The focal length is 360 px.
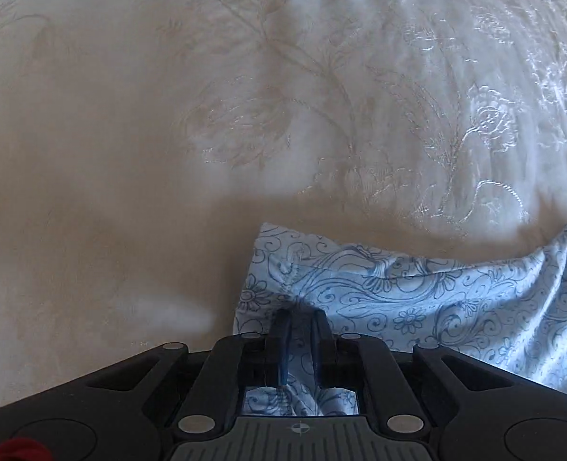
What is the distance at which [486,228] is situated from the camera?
18.6cm

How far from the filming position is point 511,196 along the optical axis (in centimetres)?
19.8

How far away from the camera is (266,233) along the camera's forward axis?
0.140 m

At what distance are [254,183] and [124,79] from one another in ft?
0.305

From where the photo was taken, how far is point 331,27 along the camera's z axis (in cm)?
20.6

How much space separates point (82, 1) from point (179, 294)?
20.5cm

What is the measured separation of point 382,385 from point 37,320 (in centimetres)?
14.0

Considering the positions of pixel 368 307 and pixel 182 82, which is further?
pixel 182 82

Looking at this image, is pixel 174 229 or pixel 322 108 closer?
pixel 174 229

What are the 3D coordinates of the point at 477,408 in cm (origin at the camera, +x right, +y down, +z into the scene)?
(3.9, 3.6, 5.8)

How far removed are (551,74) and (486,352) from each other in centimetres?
31.2

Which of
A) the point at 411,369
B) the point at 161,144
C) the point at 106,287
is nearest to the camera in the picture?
the point at 411,369

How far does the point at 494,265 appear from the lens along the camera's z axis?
154 millimetres

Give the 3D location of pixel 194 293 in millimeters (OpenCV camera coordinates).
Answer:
(-37, 26, 145)

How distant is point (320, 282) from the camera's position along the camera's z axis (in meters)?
0.140

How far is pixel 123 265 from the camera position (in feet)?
0.463

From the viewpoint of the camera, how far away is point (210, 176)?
161mm

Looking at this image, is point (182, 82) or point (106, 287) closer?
point (106, 287)

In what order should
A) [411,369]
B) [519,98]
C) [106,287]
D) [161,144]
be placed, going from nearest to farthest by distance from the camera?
1. [411,369]
2. [106,287]
3. [161,144]
4. [519,98]

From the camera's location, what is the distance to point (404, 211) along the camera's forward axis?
177mm

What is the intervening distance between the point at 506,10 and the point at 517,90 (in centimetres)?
15.7

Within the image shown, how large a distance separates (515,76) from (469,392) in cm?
29.0

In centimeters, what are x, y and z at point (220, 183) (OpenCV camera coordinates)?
(-2.9, -2.2, 16.1)
